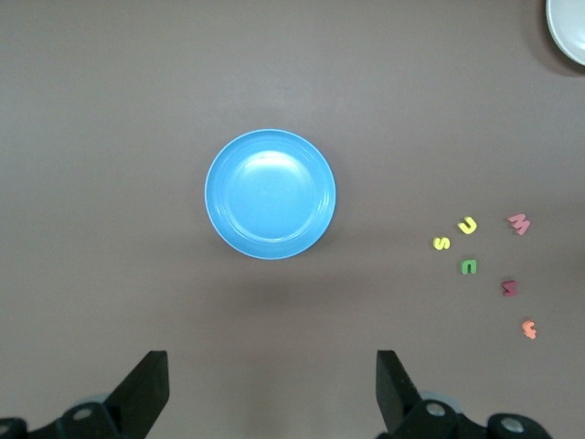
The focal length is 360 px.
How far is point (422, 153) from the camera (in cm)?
55.4
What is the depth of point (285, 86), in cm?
53.5
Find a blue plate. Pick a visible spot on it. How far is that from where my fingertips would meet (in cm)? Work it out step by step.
Where the fingertips would meet: at (273, 357), depth ≈ 16.4 cm
Blue plate: at (271, 183), depth ≈ 55.3 cm
Ahead = object depth - fingertip depth = 55.3 - 16.4 = 38.9 cm
Right of the fingertips ≈ -2.8 cm
Down from the fingertips ≈ -12.5 cm
Total distance = sqrt(ahead^2 + right^2 + down^2) = sqrt(38.9^2 + (-2.8)^2 + (-12.5)^2) = 41.0 cm
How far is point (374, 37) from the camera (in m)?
0.53
